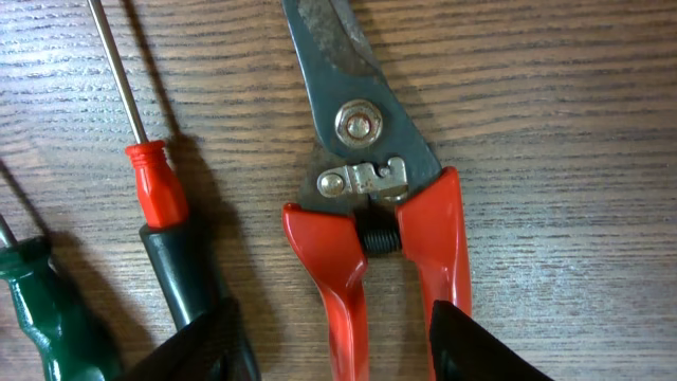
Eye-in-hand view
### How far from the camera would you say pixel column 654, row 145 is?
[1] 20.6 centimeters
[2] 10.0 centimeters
[2] 10.0 centimeters

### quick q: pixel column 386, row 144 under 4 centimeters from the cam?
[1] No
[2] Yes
[1] No

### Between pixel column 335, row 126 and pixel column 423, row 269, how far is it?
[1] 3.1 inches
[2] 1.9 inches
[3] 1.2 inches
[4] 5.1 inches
[2] 1.9 inches

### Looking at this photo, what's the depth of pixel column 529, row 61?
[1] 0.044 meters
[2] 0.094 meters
[2] 0.094 meters

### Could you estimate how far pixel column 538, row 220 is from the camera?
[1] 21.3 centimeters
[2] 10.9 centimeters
[2] 10.9 centimeters

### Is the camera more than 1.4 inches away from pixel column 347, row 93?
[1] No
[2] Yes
[2] Yes

